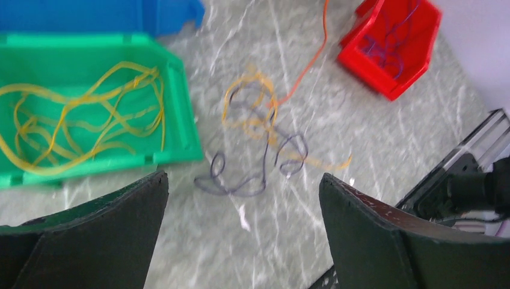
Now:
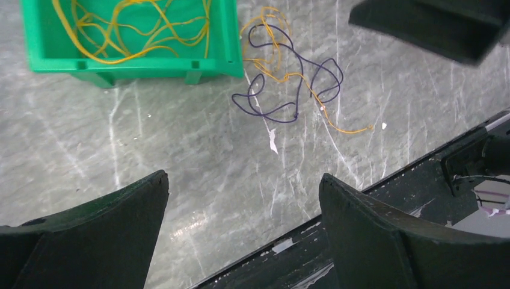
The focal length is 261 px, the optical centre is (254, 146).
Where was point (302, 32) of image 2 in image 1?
[256, 106]
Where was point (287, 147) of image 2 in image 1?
[259, 222]
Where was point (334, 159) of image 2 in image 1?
[310, 225]
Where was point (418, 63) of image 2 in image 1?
[369, 118]
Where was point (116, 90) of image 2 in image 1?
[66, 192]
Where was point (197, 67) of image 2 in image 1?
[151, 161]
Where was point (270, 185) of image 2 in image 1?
[247, 268]
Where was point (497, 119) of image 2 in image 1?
[451, 158]
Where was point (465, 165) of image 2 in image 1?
[436, 208]
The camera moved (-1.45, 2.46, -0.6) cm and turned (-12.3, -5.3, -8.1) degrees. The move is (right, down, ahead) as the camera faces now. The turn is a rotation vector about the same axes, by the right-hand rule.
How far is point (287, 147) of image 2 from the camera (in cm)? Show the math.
Same point in image 1: (259, 222)
Lens distortion: small
Without the rotation = (259, 222) rotated by (12.3, 5.3, 8.1) degrees = (276, 166)
Shift in y = 166 − 147 = 19 px
Pixels from centre = 166 − 146 = 20 px
Depth = (focal length × move down − pixels from centre × move ahead) / shift = (261 × 2.46 − 20 × (-0.6)) / 19 = (642.06 − (-12)) / 19 = 654.06 / 19 = 34.4 cm
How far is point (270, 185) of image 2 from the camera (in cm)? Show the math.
Same point in image 1: (247, 268)
Lens distortion: small
Without the rotation = (247, 268) rotated by (12.3, 5.3, 8.1) degrees = (259, 205)
Shift in y = 205 − 185 = 20 px
Pixels from centre = 205 − 146 = 59 px
Depth = (focal length × move down − pixels from centre × move ahead) / shift = (261 × 2.46 − 59 × (-0.6)) / 20 = (642.06 − (-35.4)) / 20 = 677.46 / 20 = 33.9 cm
